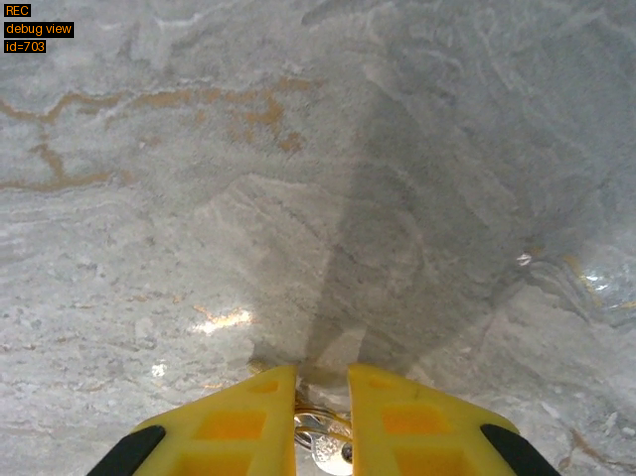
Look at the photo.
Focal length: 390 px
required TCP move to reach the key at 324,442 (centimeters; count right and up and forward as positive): +0.0, -2.1, +0.0
